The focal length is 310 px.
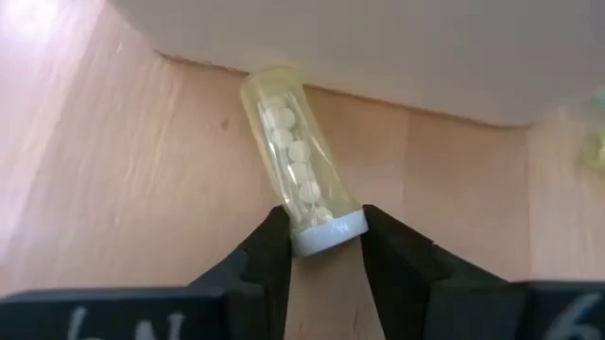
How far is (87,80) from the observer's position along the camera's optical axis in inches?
5.04

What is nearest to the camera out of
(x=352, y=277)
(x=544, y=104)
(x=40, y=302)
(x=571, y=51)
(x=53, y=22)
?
(x=40, y=302)

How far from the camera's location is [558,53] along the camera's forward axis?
6.4 cm

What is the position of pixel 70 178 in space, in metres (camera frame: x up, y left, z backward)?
(-0.003, 0.090, -0.118)

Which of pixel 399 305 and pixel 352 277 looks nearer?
pixel 399 305

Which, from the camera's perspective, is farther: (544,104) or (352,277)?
(352,277)

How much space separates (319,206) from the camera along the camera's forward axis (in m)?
0.099

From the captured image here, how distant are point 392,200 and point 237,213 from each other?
0.058m

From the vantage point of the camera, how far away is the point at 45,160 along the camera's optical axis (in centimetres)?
12.0

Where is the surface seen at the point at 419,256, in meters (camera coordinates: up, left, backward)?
(-0.020, -0.027, -0.071)

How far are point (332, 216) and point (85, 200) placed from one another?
94 millimetres

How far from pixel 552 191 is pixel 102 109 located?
17.9 centimetres

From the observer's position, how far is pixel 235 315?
41 millimetres

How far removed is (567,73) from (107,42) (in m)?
0.163

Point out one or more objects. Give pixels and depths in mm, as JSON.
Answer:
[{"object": "pale yellow-green medicine bottle", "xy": [294, 161], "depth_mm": 103}]

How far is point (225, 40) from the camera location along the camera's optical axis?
9.4 centimetres

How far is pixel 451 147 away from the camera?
4.66 inches

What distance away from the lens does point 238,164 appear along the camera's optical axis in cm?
11.8
